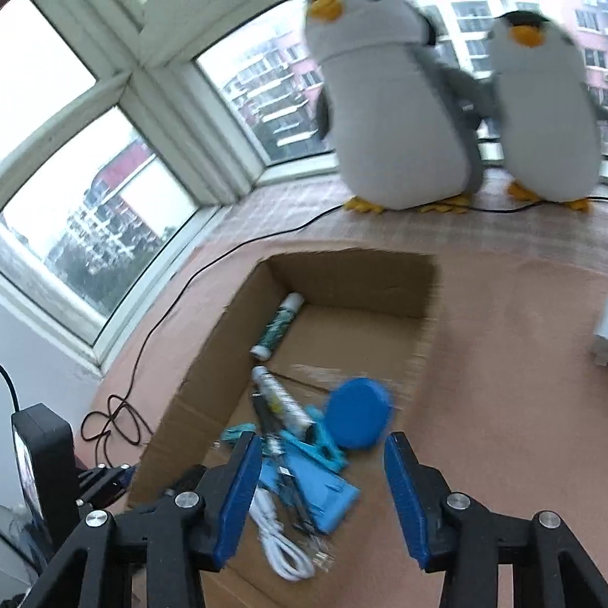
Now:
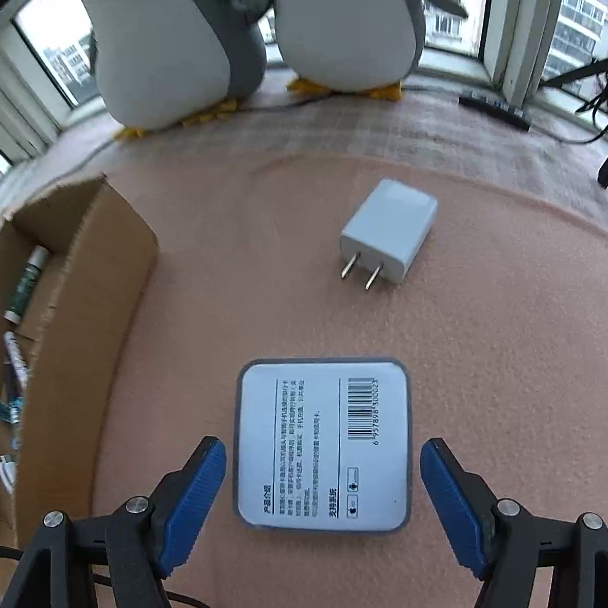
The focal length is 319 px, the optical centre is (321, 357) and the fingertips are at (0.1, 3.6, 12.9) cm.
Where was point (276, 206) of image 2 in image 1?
[539, 304]
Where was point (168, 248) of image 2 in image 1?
[456, 324]
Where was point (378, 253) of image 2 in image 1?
out of view
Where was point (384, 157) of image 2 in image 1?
[600, 270]
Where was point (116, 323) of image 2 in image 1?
[431, 380]
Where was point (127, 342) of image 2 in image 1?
[430, 399]
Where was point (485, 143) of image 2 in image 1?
out of view
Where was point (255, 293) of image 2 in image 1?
[538, 370]
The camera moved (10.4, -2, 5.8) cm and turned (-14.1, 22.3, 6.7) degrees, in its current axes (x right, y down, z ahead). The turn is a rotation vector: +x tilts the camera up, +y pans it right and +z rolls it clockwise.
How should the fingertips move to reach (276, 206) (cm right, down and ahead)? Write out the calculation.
Same point in image 1: (539, 304)
Lens distortion: too large to triangulate
Depth ≈ 17.9 cm
Right of the camera ≈ -2.8 cm
Down from the camera ≈ -9.3 cm
Offset = (right, down, depth) − fingertips = (-2.8, -9.3, 17.9) − (0.1, 3.6, 12.9) = (-2.9, -12.9, 5.0) cm
Between the fingers? no
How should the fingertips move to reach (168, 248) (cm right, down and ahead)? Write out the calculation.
Same point in image 1: (456, 324)
Lens distortion: too large to triangulate
Depth ≈ 18.0 cm
Right of the camera ≈ -9.9 cm
Down from the camera ≈ -7.0 cm
Offset = (right, down, depth) − fingertips = (-9.9, -7.0, 18.0) − (0.1, 3.6, 12.9) = (-10.0, -10.6, 5.1) cm
Between the fingers? no
